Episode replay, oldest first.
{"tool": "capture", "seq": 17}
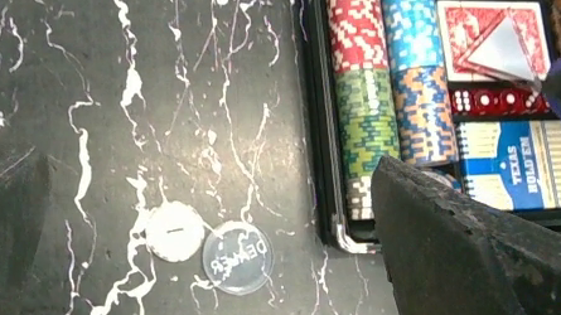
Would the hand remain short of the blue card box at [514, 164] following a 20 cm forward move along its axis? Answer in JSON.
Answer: {"answer": false}
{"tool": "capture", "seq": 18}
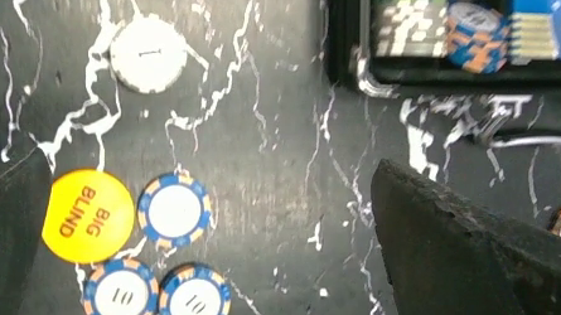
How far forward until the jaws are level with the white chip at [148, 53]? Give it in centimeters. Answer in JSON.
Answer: {"answer_cm": 11.7}
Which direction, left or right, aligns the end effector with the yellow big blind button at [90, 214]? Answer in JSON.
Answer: {"answer": "left"}
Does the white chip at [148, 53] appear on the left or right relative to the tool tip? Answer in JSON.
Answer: {"answer": "left"}
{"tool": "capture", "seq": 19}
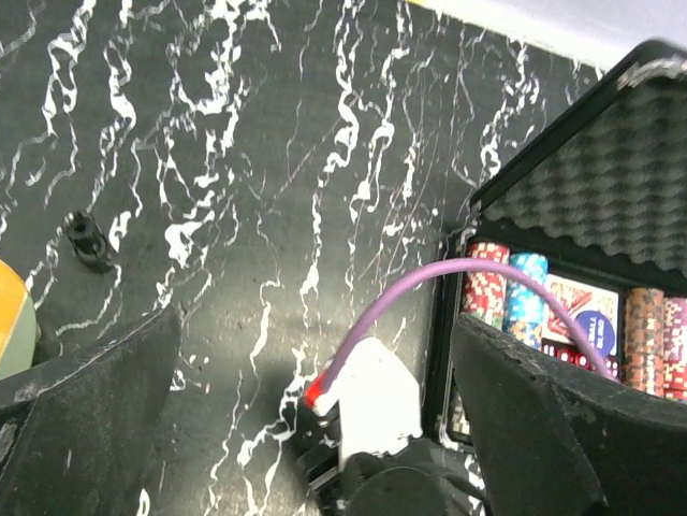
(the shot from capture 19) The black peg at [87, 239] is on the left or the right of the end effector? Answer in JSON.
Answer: {"answer": "left"}
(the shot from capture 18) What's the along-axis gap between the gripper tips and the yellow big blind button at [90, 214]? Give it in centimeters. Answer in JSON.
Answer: {"answer_cm": 5.3}
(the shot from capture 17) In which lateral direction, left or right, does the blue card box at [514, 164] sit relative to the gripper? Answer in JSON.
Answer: {"answer": "right"}
